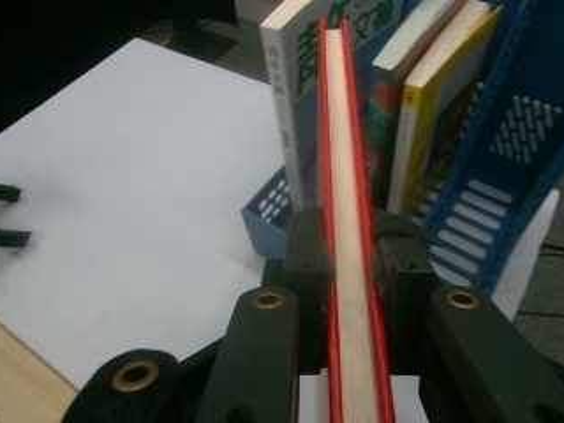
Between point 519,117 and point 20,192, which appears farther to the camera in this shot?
point 20,192

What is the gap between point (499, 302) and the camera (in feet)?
1.342

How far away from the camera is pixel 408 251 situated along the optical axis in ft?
0.261

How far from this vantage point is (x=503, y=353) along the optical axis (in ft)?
0.178

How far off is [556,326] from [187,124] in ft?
3.532

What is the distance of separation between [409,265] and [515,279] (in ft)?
1.406

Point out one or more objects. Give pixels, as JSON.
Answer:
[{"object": "pale page block", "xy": [348, 219]}]

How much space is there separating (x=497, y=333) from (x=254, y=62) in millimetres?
1816

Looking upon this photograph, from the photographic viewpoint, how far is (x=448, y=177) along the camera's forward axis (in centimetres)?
37.1

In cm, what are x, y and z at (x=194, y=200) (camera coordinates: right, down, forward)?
(-11.8, -1.6, 53.4)

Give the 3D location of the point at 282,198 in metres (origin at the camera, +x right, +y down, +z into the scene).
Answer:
(0.002, -0.016, 0.470)

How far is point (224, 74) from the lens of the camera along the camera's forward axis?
2.255 feet

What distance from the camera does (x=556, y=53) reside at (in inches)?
13.51

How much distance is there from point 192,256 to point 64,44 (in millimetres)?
1306

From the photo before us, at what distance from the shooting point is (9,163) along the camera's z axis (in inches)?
24.11

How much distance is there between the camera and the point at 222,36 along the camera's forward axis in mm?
1873

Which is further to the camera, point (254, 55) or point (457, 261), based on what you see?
point (254, 55)

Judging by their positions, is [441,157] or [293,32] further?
[441,157]
